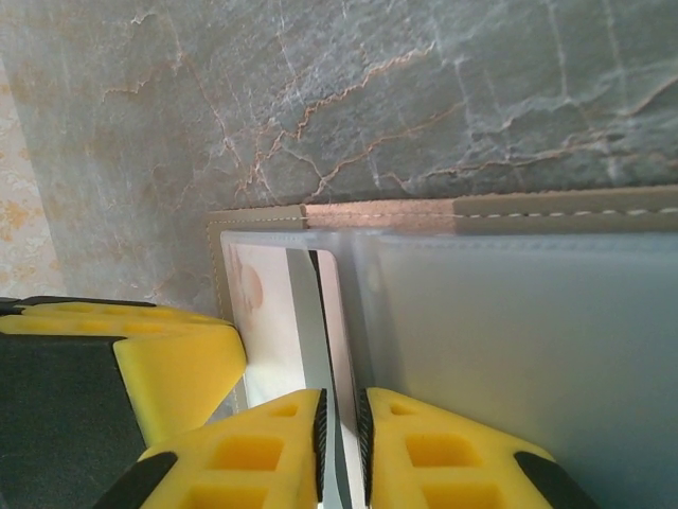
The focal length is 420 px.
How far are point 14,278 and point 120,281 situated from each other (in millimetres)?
336

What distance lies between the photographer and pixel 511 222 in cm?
6.5

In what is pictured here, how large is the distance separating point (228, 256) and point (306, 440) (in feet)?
0.254

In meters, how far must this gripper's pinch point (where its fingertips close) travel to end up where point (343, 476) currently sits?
0.024

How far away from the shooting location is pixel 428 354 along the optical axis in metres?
0.079

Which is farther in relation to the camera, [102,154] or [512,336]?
[102,154]

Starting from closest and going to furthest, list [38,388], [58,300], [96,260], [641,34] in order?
[641,34] < [38,388] < [58,300] < [96,260]

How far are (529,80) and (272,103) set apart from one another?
0.212 ft

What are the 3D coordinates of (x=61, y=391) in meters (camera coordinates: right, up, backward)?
(-0.065, -0.032, -0.094)

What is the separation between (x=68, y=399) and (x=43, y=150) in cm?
35.0

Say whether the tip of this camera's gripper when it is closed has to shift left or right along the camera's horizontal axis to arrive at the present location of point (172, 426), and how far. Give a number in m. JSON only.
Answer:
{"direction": "left", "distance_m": 0.044}

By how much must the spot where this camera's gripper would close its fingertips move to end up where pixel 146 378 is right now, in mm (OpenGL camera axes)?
(-48, 4, -7)

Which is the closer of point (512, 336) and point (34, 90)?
point (512, 336)

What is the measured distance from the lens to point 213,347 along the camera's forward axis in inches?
4.77

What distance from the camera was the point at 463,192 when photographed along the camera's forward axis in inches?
2.80

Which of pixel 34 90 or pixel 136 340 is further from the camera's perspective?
pixel 34 90

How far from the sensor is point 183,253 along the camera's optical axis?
0.573 feet

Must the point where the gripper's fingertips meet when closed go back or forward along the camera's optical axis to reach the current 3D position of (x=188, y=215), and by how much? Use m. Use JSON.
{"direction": "forward", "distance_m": 0.067}

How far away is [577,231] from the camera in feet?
0.189

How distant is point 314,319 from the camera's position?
0.330ft

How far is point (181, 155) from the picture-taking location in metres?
0.152

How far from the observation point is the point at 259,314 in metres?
0.124

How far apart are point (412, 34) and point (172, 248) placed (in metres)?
0.147

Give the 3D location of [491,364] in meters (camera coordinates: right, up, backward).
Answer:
(0.025, -0.019, -0.070)

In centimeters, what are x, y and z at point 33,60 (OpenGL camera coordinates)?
(-22.4, 13.8, -29.7)

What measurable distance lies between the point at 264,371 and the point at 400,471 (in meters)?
0.077

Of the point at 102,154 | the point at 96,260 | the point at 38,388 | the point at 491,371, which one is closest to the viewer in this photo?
the point at 491,371
